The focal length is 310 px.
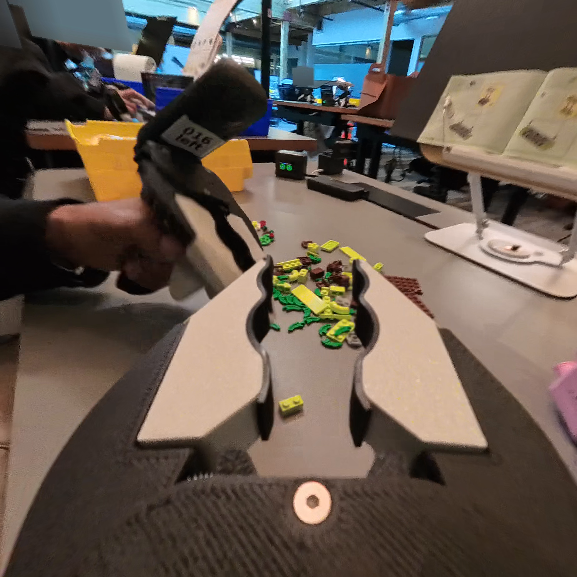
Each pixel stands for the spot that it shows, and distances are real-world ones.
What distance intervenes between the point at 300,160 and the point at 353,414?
2.548 feet

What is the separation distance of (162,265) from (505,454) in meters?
0.261

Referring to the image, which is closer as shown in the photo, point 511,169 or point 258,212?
point 511,169

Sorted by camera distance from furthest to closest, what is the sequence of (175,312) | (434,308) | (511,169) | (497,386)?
(511,169) → (434,308) → (175,312) → (497,386)

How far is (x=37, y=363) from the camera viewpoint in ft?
0.816

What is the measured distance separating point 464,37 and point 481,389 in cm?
59.0

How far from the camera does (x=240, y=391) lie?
2.90 inches

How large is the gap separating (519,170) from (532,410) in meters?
0.286

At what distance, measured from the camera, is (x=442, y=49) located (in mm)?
473

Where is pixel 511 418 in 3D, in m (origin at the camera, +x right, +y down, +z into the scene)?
(0.048, 0.028, 0.063)

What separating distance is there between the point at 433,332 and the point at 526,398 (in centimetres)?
22.1

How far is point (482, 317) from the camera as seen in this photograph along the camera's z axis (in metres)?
0.323

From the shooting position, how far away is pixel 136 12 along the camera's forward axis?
5.083 meters

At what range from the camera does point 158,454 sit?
0.205 ft

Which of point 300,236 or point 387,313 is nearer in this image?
point 387,313

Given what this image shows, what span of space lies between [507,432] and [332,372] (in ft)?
0.637

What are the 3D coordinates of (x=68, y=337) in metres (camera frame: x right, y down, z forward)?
(-0.181, 0.041, 0.274)

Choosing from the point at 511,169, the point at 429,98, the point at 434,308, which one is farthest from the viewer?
the point at 429,98

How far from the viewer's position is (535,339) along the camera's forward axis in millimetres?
296

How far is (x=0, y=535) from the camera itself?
0.158 meters

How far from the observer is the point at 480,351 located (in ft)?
0.913

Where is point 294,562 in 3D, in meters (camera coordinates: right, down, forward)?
(0.001, 0.039, 0.044)
